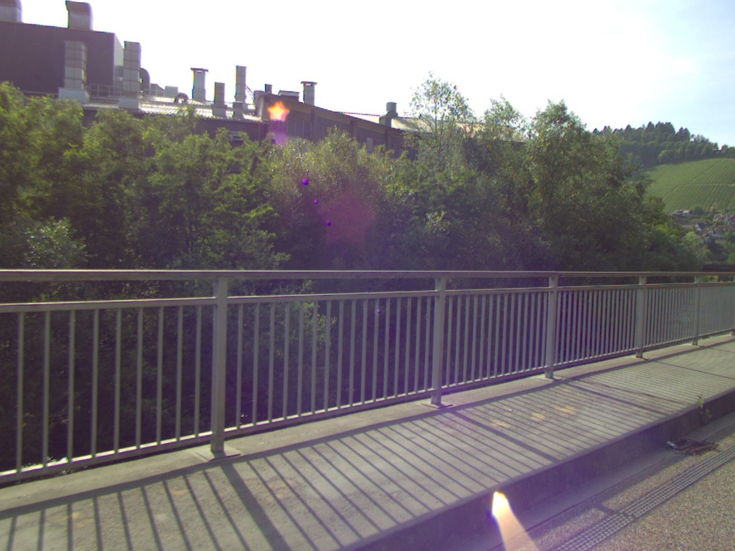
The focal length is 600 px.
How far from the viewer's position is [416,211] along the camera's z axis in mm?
34260

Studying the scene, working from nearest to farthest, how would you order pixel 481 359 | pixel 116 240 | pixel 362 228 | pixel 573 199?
1. pixel 116 240
2. pixel 362 228
3. pixel 481 359
4. pixel 573 199

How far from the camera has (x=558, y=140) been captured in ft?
131

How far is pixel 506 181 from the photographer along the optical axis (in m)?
43.0

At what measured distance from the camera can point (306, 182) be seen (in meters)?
28.1

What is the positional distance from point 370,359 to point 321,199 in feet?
23.7

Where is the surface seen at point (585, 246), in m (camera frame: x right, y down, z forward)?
(14.37, -1.83, 39.75)

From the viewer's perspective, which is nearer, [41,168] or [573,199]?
[41,168]

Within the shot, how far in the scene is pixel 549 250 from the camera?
3702cm

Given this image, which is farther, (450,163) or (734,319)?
(450,163)

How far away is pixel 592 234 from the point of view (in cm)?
4754

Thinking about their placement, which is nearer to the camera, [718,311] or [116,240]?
[718,311]

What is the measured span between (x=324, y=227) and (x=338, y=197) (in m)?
1.63

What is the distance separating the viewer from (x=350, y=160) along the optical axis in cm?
3196

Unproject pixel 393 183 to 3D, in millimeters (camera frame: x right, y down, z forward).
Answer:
(1633, -5516, 37075)

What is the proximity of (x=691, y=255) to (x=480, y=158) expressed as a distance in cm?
3857

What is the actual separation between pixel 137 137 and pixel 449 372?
18194 mm

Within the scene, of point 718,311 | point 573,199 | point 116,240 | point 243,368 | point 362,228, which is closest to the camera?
point 718,311

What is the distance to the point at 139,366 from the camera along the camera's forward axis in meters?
19.3

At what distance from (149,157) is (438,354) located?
16.8 m

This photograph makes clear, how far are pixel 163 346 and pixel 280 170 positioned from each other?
1055 cm

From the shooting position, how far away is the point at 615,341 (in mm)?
7919

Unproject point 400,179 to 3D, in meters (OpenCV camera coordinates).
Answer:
(2.21, -6.19, 40.12)
